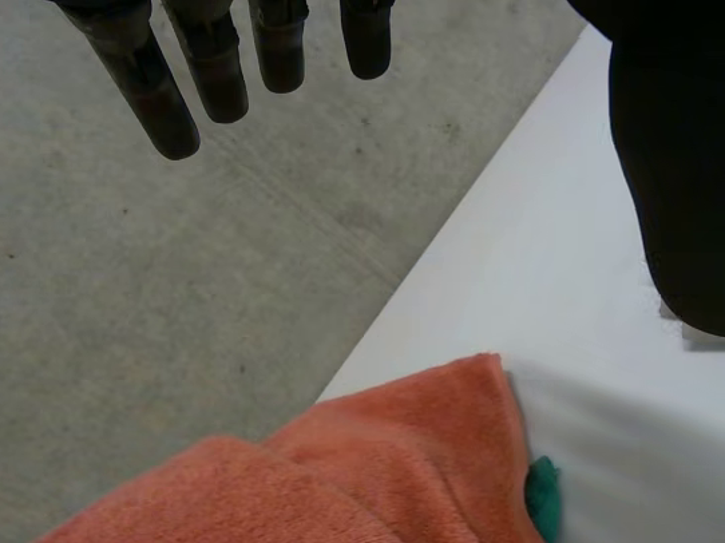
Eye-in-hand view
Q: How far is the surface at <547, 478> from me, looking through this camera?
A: The depth is 27.8 cm.
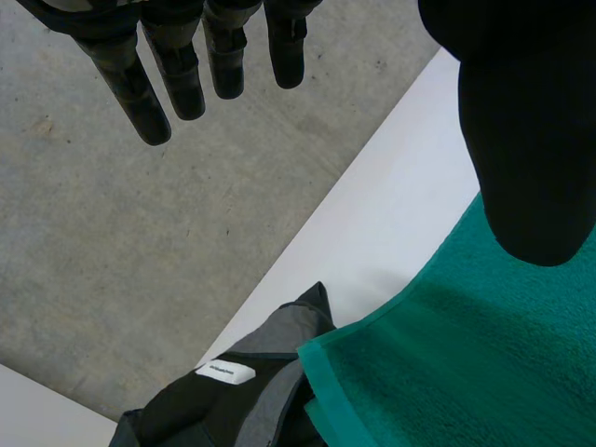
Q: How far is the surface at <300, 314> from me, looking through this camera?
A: The depth is 30.2 cm.
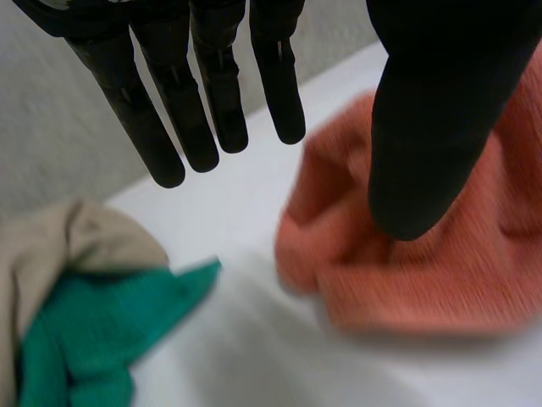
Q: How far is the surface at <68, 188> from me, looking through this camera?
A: The depth is 58.9 cm.
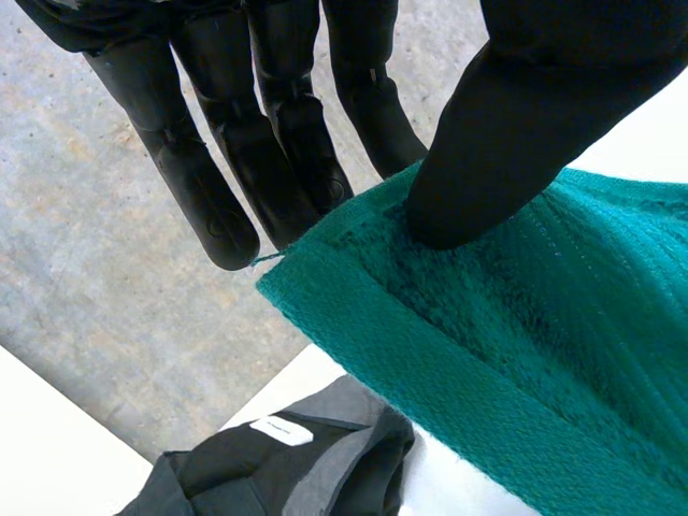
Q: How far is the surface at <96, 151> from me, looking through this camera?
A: The depth is 57.7 cm.
